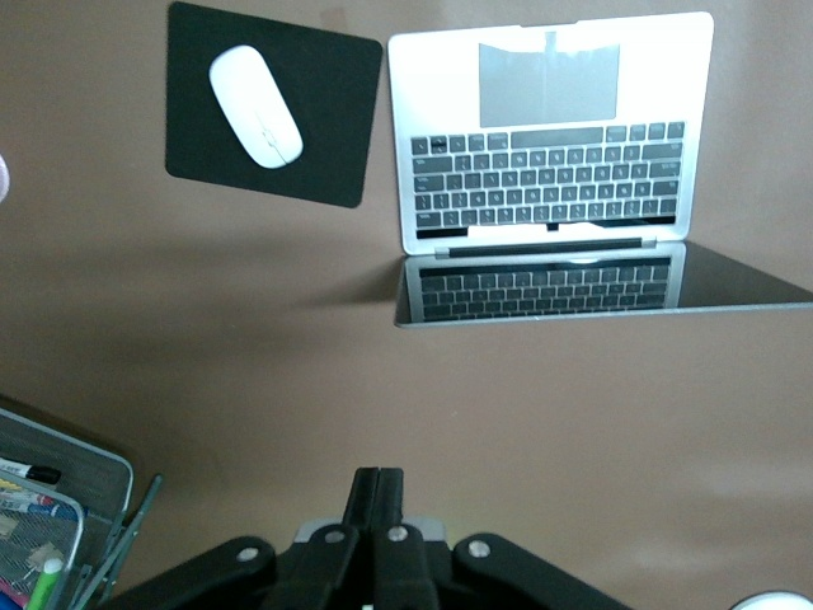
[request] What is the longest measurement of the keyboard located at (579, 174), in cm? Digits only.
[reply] 27.1
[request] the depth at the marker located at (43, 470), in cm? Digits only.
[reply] 57.9
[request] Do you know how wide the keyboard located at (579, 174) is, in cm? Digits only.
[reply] 9.3
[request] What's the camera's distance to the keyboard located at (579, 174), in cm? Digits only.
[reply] 49.6
